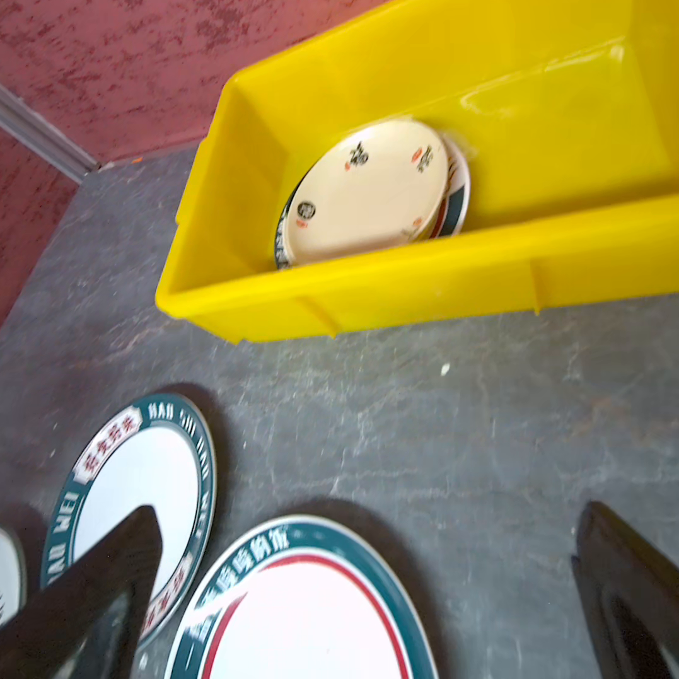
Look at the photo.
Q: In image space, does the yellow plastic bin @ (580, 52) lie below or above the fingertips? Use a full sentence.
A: The yellow plastic bin @ (580, 52) appears above the fingertips in the picture.
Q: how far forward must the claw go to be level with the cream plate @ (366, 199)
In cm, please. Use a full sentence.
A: The axial distance from the jaws to the cream plate @ (366, 199) is 31.2 centimeters.
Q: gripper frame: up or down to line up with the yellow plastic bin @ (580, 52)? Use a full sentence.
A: In the tool frame, the vertical direction toward the yellow plastic bin @ (580, 52) is up.
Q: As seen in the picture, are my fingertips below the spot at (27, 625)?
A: No.
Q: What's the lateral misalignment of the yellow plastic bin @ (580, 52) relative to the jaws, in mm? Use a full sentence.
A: The left/right gap between the gripper fingers and the yellow plastic bin @ (580, 52) measures 182 millimeters right.
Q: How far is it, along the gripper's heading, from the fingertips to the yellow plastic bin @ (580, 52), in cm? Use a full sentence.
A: Depth-wise, along the approach, the yellow plastic bin @ (580, 52) lies in front of the fingers by 34.2 centimeters.
